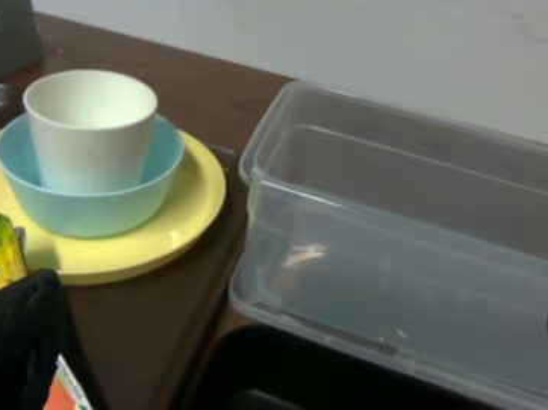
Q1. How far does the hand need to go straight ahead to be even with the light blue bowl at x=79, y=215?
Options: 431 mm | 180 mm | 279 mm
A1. 180 mm

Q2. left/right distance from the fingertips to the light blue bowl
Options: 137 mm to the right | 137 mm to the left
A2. 137 mm to the left

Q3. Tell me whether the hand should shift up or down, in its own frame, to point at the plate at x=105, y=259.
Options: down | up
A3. down

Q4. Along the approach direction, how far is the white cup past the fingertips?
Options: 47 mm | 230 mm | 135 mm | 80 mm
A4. 230 mm

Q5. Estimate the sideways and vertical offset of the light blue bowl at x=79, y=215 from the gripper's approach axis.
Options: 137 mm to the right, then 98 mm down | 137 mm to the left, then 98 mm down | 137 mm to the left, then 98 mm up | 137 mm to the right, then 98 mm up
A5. 137 mm to the left, then 98 mm down

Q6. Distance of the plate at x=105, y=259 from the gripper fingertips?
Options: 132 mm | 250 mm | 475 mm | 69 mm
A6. 250 mm

